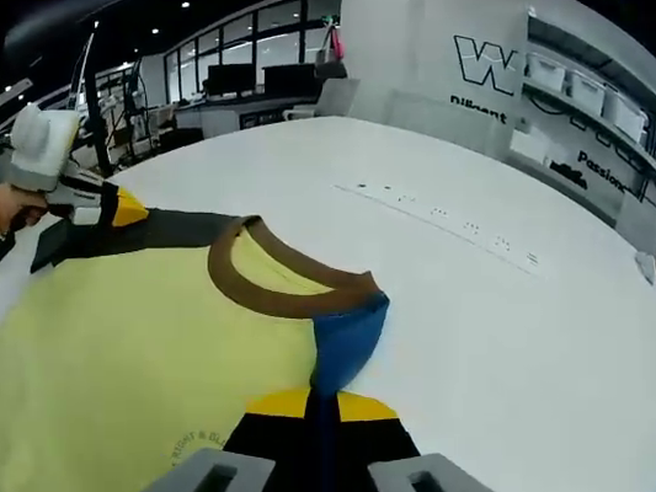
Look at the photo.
| the pale yellow T-shirt seen at <118, 346> to the brown collar seen at <278, 290> dist (millimetres) | 119 |
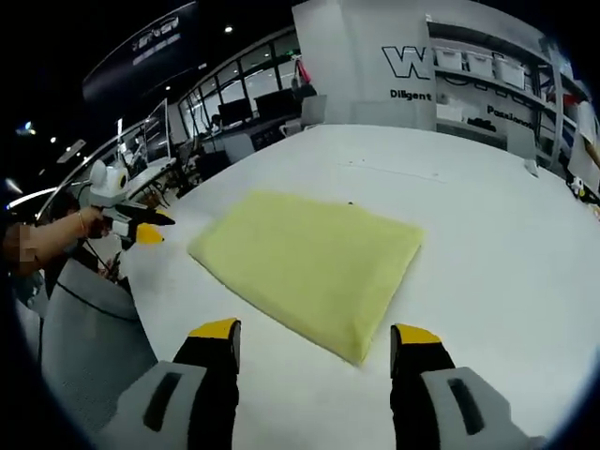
| the spot at <242, 318> to the cloth seen at <309, 262> dist (millimetres) | 112 |
